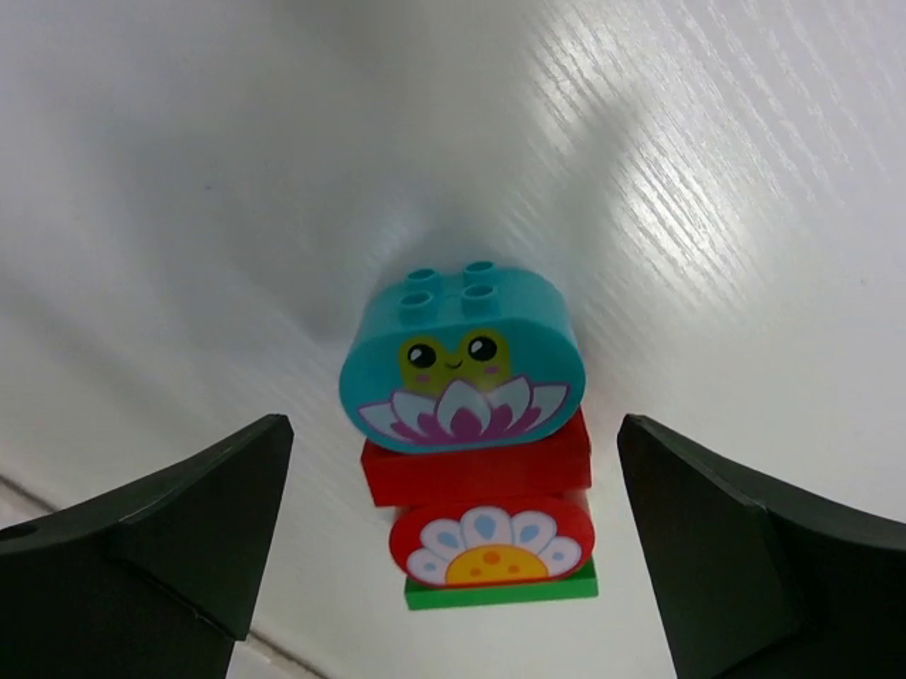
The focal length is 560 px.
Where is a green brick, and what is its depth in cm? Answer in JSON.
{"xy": [581, 586], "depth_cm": 17.5}
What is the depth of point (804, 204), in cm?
14.6
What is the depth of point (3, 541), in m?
0.071
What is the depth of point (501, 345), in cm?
13.1
